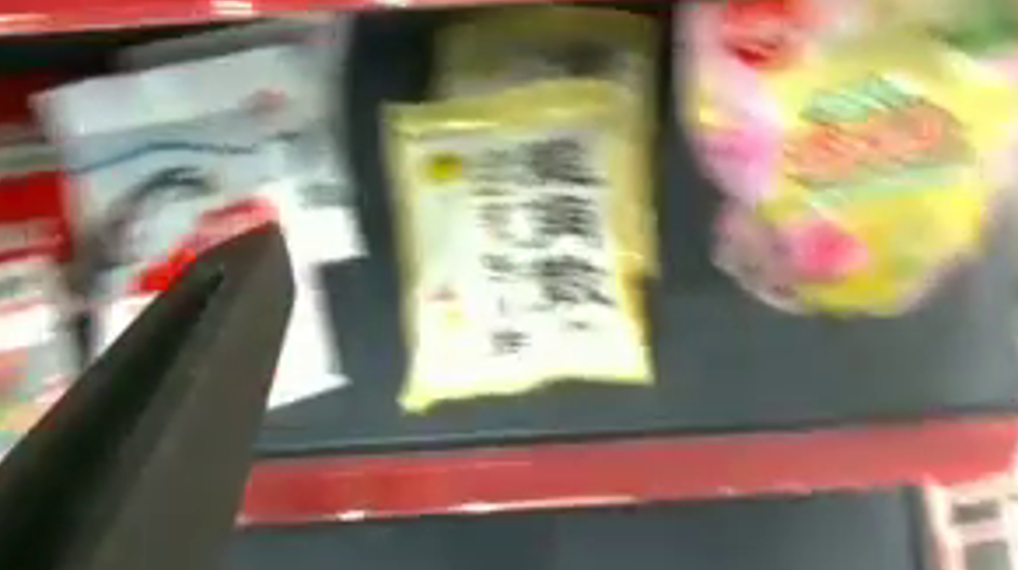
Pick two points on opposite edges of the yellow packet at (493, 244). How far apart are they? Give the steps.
Real size ≈ 12.8 cm
Edges: (400, 252), (626, 235)
Apparent size = √((626 - 400)² + (252 - 235)²) = 227 px
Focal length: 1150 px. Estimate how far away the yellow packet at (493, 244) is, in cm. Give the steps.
Distance = focal length × real size / apparent size = 1150 × 12.8 / 227 = 64.8 cm
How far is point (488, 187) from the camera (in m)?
0.66
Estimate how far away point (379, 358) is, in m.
0.64
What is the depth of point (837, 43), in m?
0.51
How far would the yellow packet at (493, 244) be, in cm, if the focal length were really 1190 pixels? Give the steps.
Distance = focal length × real size / apparent size = 1190 × 12.8 / 227 = 67.1 cm
